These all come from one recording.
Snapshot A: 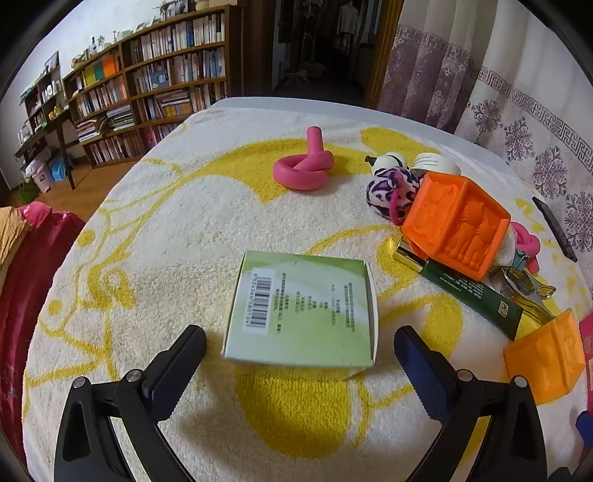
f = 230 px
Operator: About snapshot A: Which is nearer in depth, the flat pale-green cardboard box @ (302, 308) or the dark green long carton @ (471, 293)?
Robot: flat pale-green cardboard box
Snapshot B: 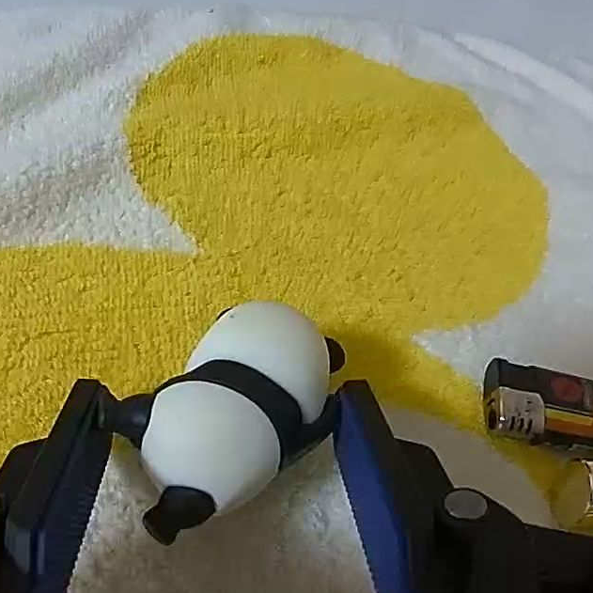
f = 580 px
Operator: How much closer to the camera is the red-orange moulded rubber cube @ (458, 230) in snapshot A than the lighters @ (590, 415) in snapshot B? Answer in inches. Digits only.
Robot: 1.0
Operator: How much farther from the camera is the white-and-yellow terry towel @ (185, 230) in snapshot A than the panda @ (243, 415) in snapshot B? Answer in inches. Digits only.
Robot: 2.1
